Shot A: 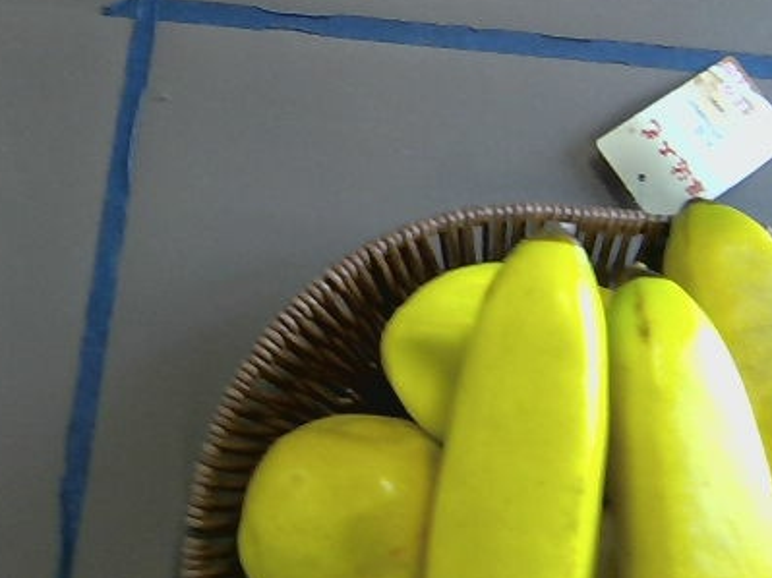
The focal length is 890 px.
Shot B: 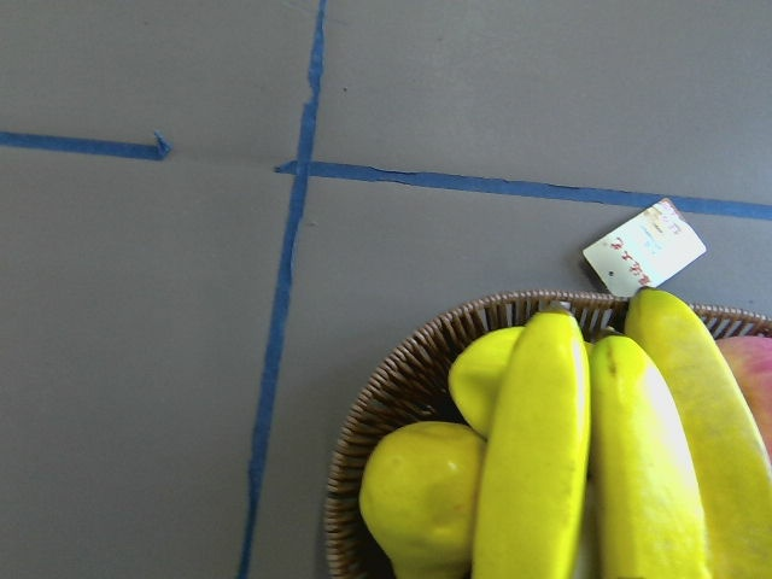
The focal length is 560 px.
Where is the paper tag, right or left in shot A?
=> right
